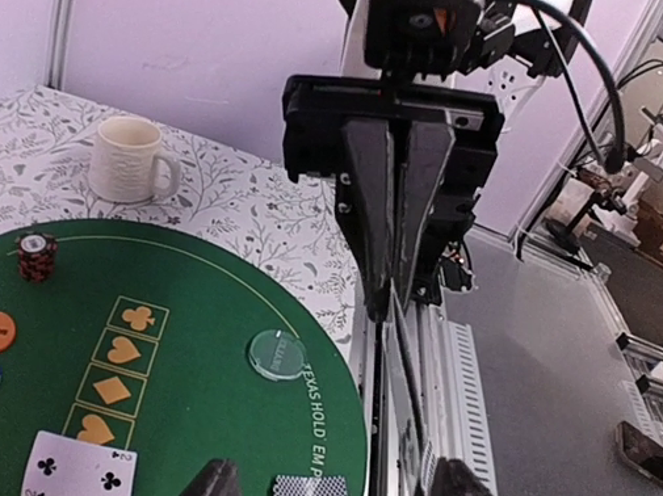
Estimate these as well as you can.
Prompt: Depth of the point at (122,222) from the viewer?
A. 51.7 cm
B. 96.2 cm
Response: A.

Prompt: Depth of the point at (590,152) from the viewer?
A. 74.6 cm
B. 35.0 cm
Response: A.

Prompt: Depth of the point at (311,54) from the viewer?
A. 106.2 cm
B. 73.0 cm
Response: B.

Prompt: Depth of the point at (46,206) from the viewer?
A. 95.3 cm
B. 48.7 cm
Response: B.

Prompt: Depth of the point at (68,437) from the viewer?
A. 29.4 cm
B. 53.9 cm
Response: A.

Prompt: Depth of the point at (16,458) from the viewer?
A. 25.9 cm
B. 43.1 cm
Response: A.

